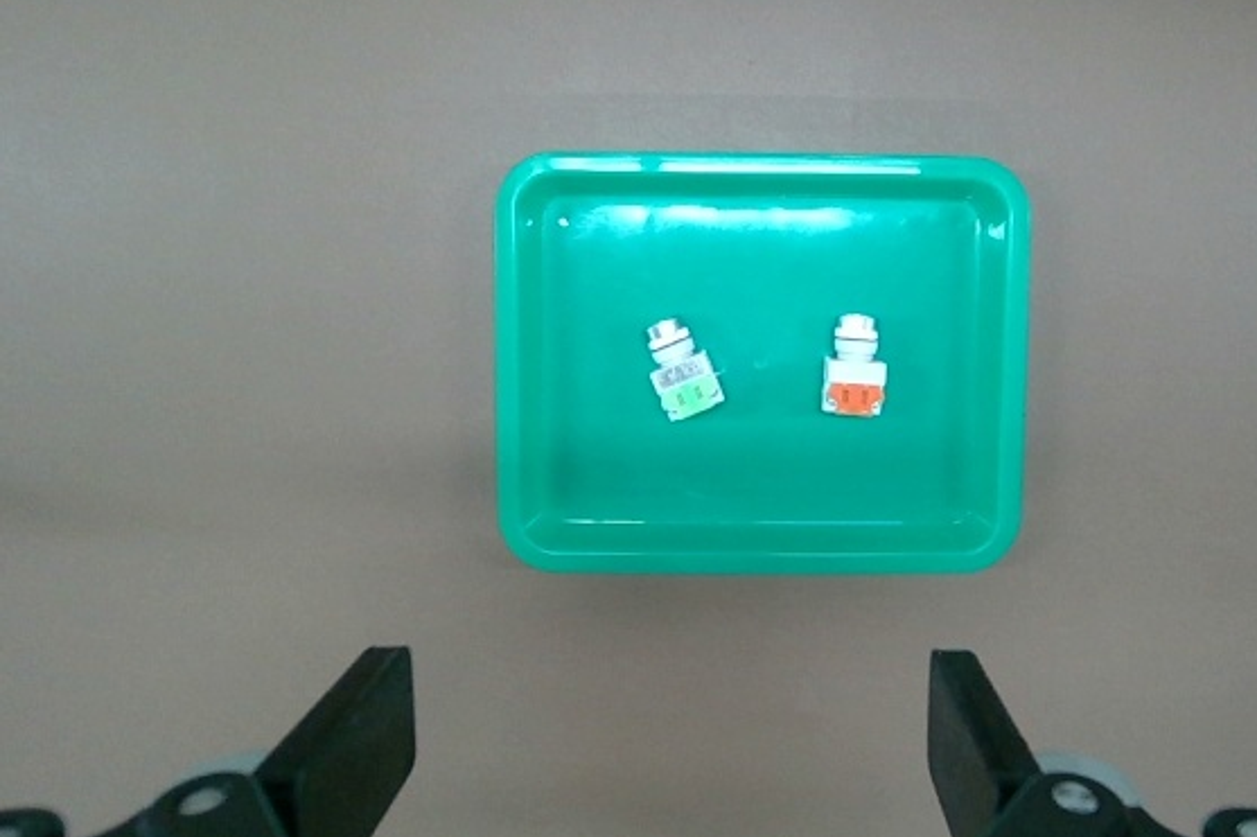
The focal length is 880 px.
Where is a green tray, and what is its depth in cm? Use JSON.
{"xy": [750, 249], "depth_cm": 56.7}
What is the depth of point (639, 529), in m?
0.570
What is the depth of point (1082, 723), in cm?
59.1
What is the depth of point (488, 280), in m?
0.566
